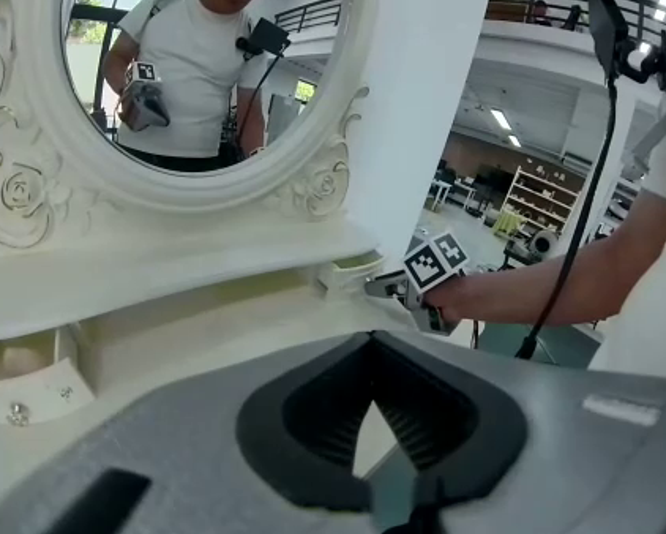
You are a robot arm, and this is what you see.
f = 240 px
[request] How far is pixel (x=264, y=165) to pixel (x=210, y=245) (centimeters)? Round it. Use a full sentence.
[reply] The 3D distance between pixel (x=264, y=165) and pixel (x=210, y=245) comes to 16cm.
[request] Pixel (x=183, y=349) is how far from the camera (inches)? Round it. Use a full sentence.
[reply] The z-distance from the camera to pixel (x=183, y=349) is 13in.
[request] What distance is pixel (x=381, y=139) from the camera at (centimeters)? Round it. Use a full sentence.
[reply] Pixel (x=381, y=139) appears at a camera distance of 56cm.
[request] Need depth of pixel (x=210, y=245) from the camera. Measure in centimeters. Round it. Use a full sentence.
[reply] The depth of pixel (x=210, y=245) is 38cm.
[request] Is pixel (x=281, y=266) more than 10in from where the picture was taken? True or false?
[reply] True
